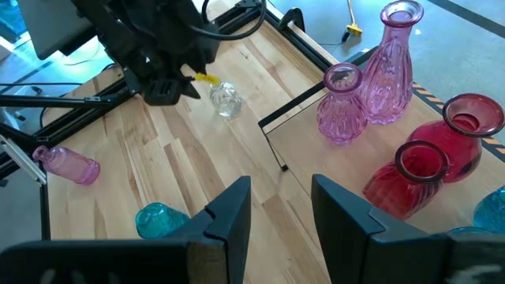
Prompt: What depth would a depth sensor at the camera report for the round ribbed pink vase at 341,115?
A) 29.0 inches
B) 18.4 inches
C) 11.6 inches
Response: C

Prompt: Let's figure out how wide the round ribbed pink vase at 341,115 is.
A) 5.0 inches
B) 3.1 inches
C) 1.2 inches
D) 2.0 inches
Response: D

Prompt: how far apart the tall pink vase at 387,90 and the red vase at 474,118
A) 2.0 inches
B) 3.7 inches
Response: B

